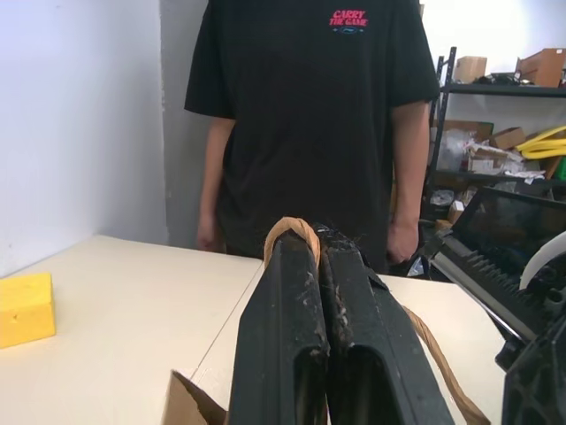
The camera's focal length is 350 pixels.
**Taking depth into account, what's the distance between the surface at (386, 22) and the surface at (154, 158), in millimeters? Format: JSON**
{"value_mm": 655}

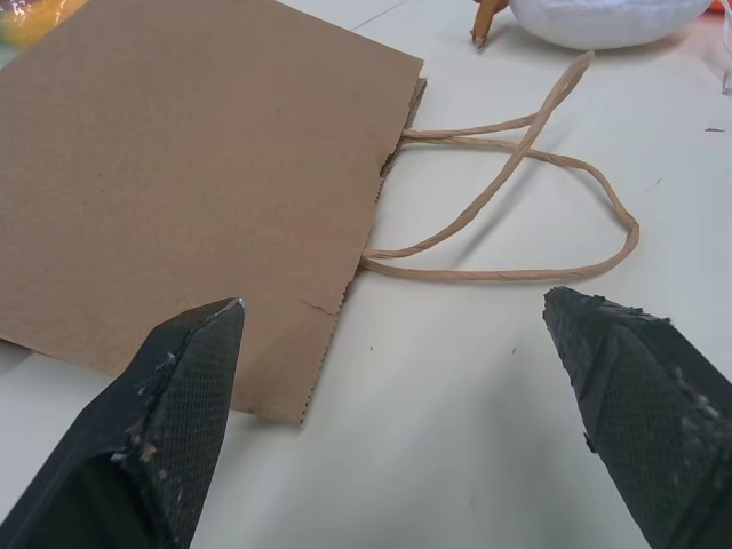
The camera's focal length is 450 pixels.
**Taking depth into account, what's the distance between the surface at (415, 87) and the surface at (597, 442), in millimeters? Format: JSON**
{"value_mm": 198}

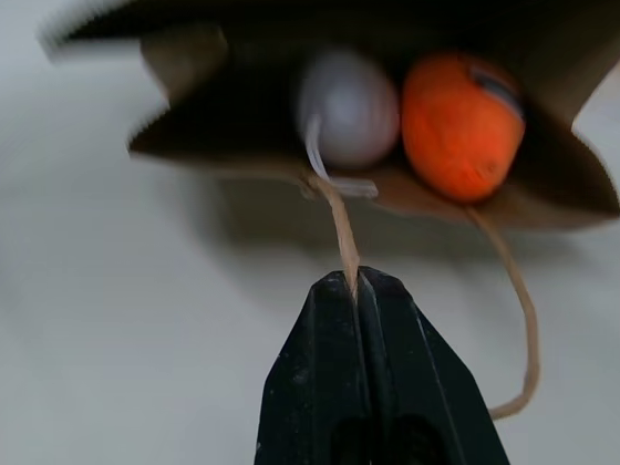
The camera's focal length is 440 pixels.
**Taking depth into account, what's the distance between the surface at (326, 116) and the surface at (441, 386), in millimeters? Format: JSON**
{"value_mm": 139}

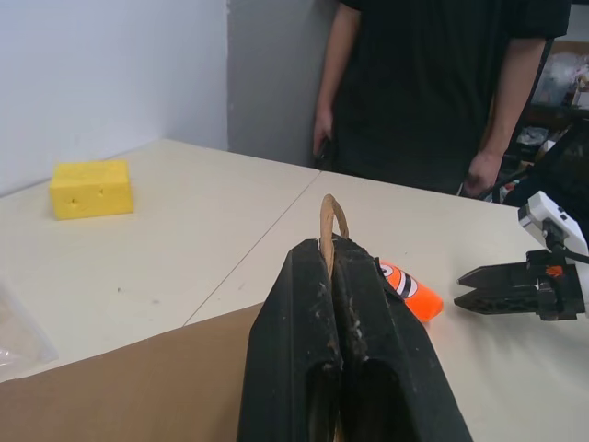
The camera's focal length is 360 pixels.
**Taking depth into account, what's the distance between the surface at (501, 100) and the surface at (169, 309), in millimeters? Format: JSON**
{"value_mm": 841}

